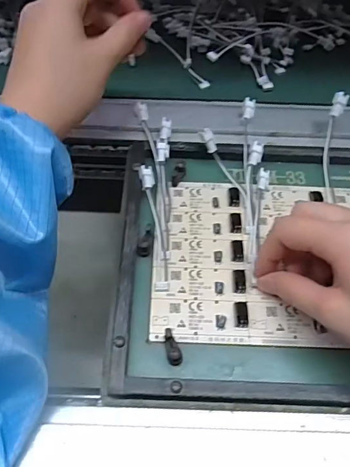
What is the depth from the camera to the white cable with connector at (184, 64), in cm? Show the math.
Opposite edges: (147, 31), (207, 88)
Physical size parallel to the image plane: about 8.1 cm
Apparent size = sqrt((207 - 147)^2 + (88 - 31)^2) = 83 px
Focal length: about 410 px
Distance from the camera = focal length * physical size / apparent size = 410 * 8.1 / 83 = 40.0 cm
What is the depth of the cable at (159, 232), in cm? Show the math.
Opposite edges: (146, 165), (164, 291)
Physical size parallel to the image plane: about 9.4 cm
Apparent size = sqrt((164 - 146)^2 + (291 - 165)^2) = 127 px
Distance from the camera = focal length * physical size / apparent size = 410 * 9.4 / 127 = 30.3 cm
